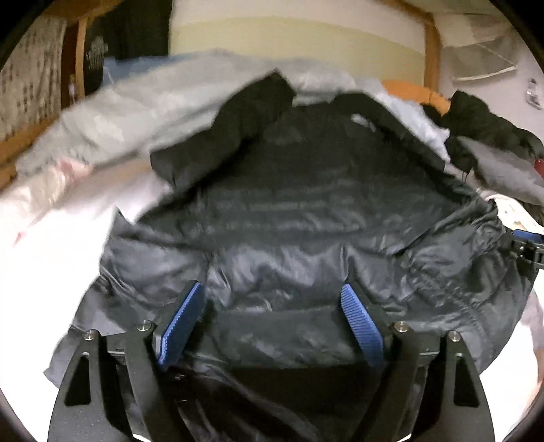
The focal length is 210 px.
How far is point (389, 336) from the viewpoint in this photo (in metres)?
0.065

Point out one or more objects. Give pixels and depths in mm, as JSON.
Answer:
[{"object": "dark grey quilted puffer jacket", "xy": [292, 211], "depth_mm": 217}]

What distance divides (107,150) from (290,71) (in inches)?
23.80

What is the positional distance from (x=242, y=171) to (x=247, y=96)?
0.934 feet

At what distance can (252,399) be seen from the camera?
9.0 centimetres

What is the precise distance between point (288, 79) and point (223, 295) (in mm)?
630

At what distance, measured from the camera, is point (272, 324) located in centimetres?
12.7

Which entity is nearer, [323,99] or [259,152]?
[259,152]

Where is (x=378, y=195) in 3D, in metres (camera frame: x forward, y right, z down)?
(0.242, 0.141, -0.042)

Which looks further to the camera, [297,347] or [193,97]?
[193,97]

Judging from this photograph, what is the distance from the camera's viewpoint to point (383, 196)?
9.49 inches

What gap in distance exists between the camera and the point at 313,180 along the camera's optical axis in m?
0.273

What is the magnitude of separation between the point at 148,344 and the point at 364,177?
0.307 metres

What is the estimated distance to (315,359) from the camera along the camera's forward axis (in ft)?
0.352

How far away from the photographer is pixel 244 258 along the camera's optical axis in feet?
0.526

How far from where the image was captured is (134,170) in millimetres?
394

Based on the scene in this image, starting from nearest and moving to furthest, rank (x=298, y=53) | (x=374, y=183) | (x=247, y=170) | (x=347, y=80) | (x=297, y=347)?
(x=297, y=347) → (x=374, y=183) → (x=247, y=170) → (x=347, y=80) → (x=298, y=53)

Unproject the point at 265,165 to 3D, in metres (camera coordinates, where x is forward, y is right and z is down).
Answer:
(0.318, -0.007, -0.098)
